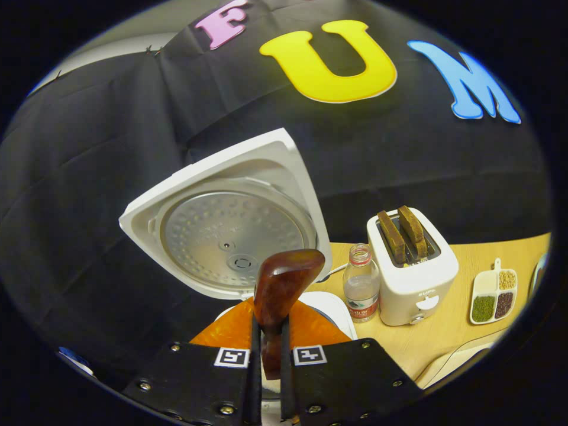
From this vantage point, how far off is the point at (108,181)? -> 49.8 centimeters
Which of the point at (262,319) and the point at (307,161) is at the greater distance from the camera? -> the point at (307,161)
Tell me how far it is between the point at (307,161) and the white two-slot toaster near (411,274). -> 41.0 centimeters
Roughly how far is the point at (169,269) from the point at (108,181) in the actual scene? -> 65.0 centimeters
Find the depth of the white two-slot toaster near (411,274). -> 21.3 centimeters
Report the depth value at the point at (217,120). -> 51.3 centimeters
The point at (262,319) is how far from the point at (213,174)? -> 13.2 centimeters
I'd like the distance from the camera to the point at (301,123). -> 45.4 centimeters
